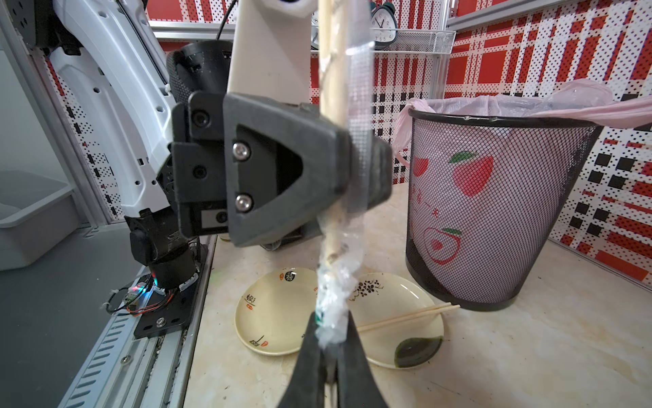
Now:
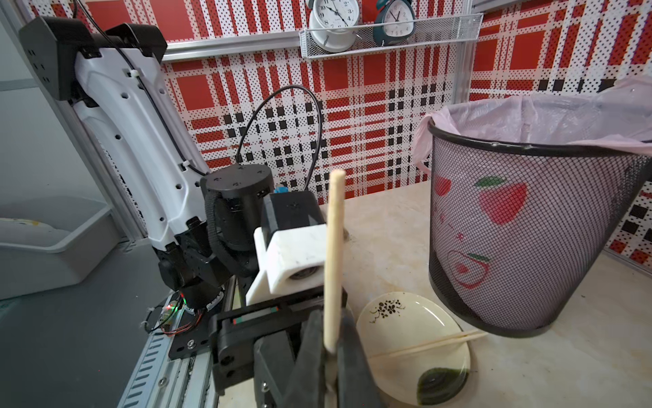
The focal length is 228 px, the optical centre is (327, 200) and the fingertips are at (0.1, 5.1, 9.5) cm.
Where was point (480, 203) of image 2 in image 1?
[454, 176]
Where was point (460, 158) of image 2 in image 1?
[437, 136]
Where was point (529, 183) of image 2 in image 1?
[495, 156]
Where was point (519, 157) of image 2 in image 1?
[487, 130]
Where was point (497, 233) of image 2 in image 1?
[468, 204]
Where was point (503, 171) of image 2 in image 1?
[473, 145]
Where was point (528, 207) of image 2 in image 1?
[495, 178]
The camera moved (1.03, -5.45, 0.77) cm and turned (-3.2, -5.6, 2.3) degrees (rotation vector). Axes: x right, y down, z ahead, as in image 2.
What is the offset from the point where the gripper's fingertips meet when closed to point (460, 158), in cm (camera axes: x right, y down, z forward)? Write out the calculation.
In image 1: (437, 136)
Lens distortion: small
Corrected for the turn = (437, 136) rotated by (3.2, 5.6, -2.3) degrees = (465, 113)
Shift in y = 113 - 158 = -45 px
Pixels from centre = 113 - 200 = -87 px
Depth = (focal length * move down - pixels from centre * move ahead) / shift = (228 * (-5.45) - (-87) * 0.77) / (-45) = (-1242.6 - (-66.99)) / (-45) = -1175.61 / (-45) = 26.1 cm
Right of the camera ~ 15.2 cm
Down from the camera ~ -4.5 cm
Offset = (right, down, depth) - fingertips = (15.2, -4.5, 26.1) - (0.1, 5.1, 9.5) = (15.1, -9.6, 16.6) cm
Would closing now pinch that exact spot? no
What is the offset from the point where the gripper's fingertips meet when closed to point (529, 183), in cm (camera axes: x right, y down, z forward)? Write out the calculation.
In image 1: (495, 156)
Lens distortion: small
Corrected for the turn = (495, 156) rotated by (3.2, 5.6, -2.3) degrees = (533, 130)
Shift in y = 130 - 183 = -53 px
Pixels from centre = 130 - 200 = -70 px
Depth = (focal length * move down - pixels from centre * move ahead) / shift = (228 * (-5.45) - (-70) * 0.77) / (-53) = (-1242.6 - (-53.9)) / (-53) = -1188.7 / (-53) = 22.4 cm
Right of the camera = (x - centre x) * depth / focal length = (529 - 327) * 22.4 / 228 = 19.8 cm
Down from the camera = (y - centre y) * depth / focal length = (183 - 200) * 22.4 / 228 = -1.7 cm
Offset = (right, down, depth) - fingertips = (19.8, -1.7, 22.4) - (0.1, 5.1, 9.5) = (19.7, -6.8, 12.9) cm
Would closing now pinch that exact spot? no
